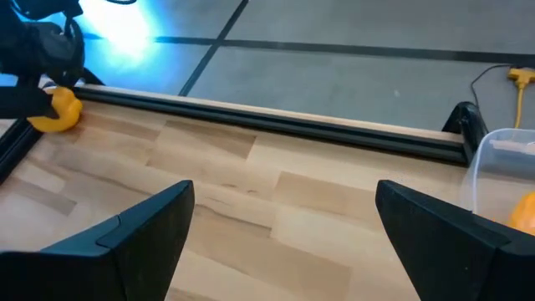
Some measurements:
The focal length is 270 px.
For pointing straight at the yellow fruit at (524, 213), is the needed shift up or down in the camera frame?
down

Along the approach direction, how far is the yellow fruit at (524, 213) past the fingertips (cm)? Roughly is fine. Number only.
10

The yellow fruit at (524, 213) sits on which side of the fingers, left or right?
right

